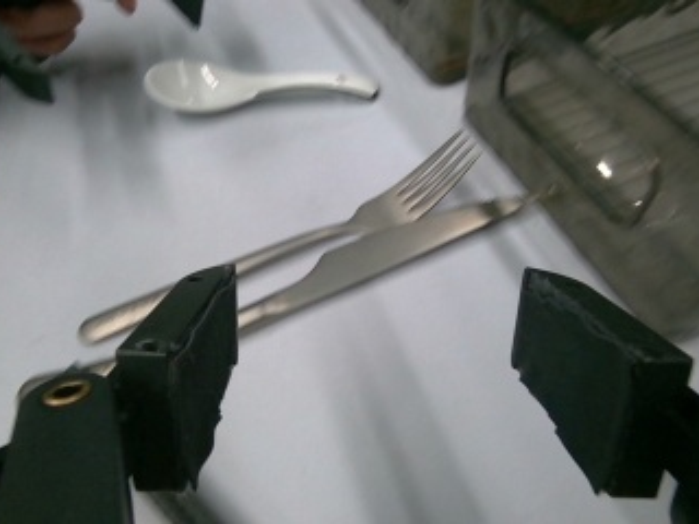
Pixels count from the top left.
Which one's further back, the spot at pixel [55, 267] or the spot at pixel [527, 442]? -> Out of the spot at pixel [55, 267] and the spot at pixel [527, 442], the one further from the camera is the spot at pixel [55, 267].
The spot at pixel [178, 149] is further than the spot at pixel [560, 359] by how much in centimeters? Roughly is fine. -> The depth offset of the spot at pixel [178, 149] relative to the spot at pixel [560, 359] is 18 centimetres.
Please verify whether the lens is less than 10 centimetres from the fork at [348, 223]. Reply YES or NO. -> NO.
How much distance separates the camera from the spot at pixel [250, 182] in centimeters? Roughly is fine. -> The spot at pixel [250, 182] has a depth from the camera of 25 centimetres.
Now find how far the spot at pixel [560, 359] is from the fork at [348, 223]. [centimeters] Roughly is fine. -> The actual distance between the fork at [348, 223] and the spot at pixel [560, 359] is close to 15 centimetres.
Give me the range from the camera to the spot at pixel [326, 241]. [centimeters] Roughly is fine. -> The estimated depth of the spot at pixel [326, 241] from the camera is 22 centimetres.
Between the spot at pixel [55, 267] and the spot at pixel [178, 149], what's the distance in centimeters? Roughly is fine. -> The spot at pixel [55, 267] and the spot at pixel [178, 149] sit about 9 centimetres from each other.
